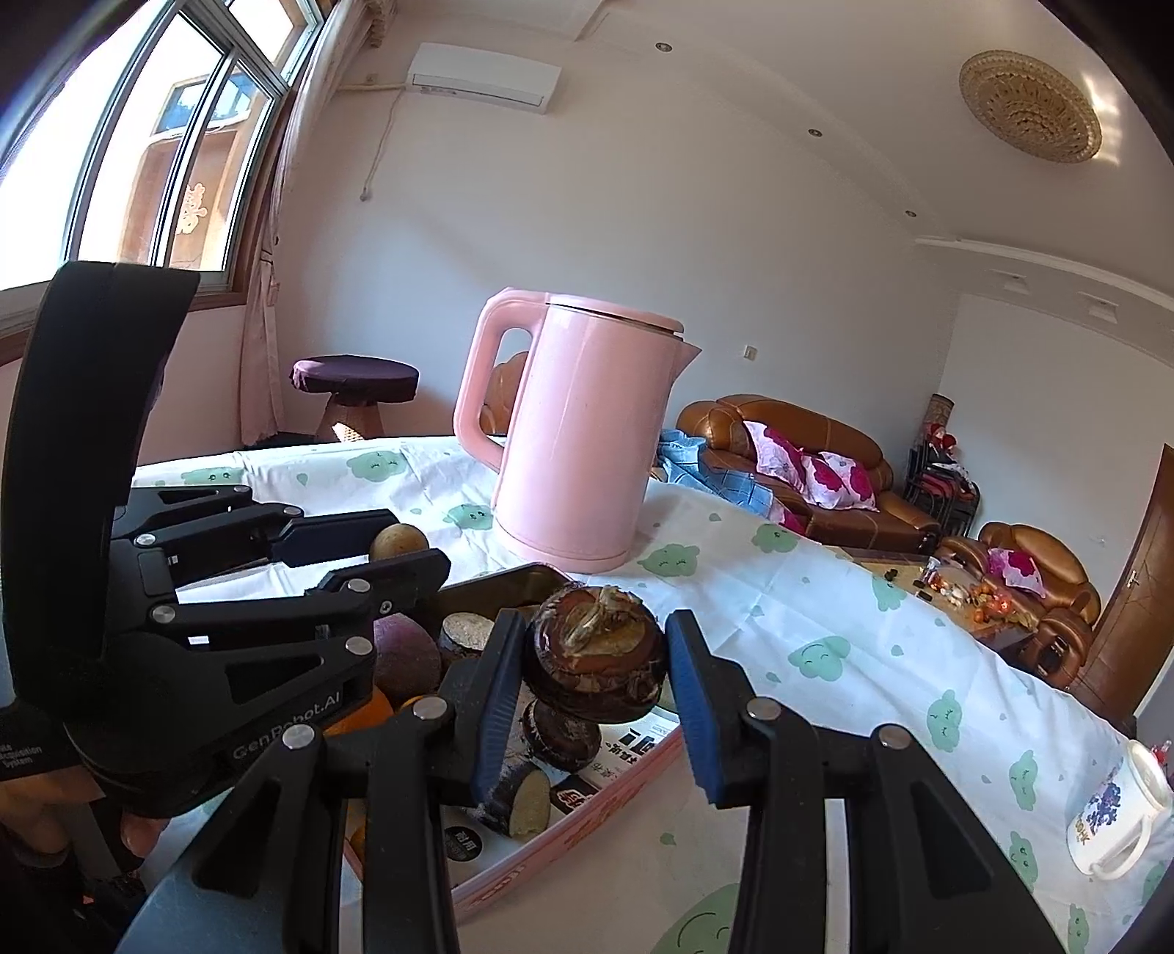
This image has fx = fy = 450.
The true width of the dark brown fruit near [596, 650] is 36 millimetres.
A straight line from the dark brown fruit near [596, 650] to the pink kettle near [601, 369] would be 273 millimetres long.
